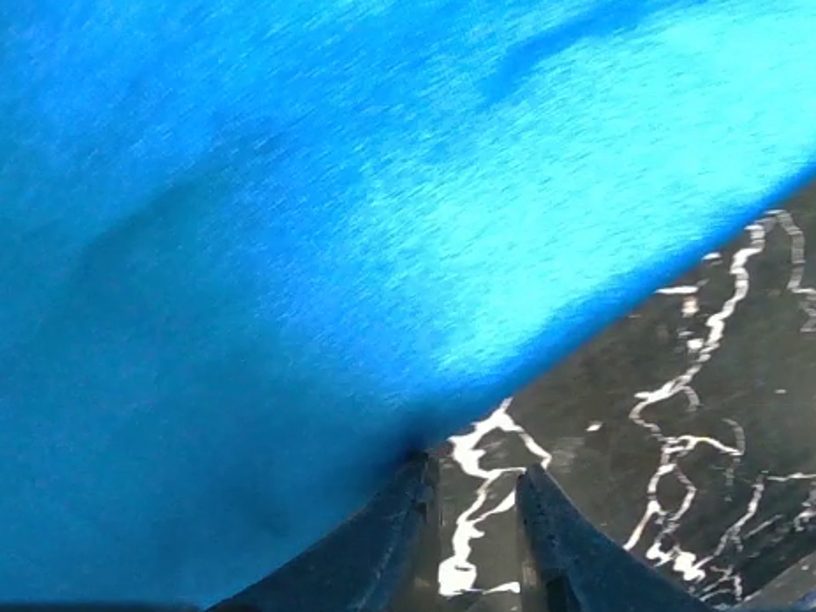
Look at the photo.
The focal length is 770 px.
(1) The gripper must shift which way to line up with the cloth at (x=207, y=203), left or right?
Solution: left
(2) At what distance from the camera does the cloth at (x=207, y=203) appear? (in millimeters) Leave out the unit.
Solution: 100
